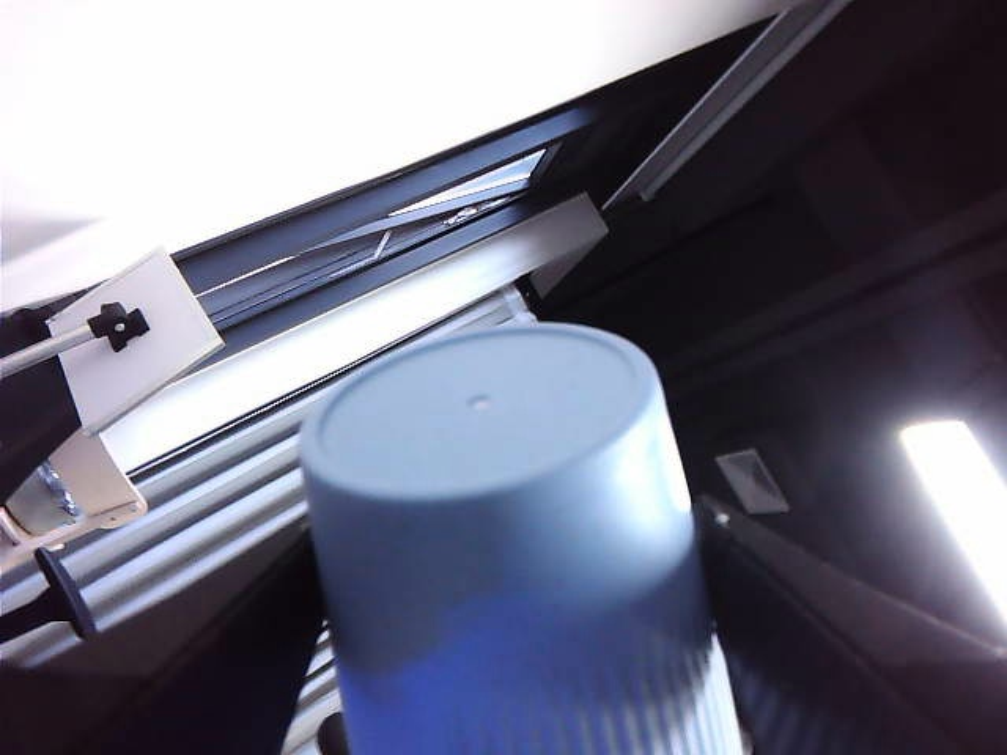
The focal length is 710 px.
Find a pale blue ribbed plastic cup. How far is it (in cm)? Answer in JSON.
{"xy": [501, 519], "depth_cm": 9.2}
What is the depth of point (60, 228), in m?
1.234
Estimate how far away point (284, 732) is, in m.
0.109
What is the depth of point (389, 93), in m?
1.268
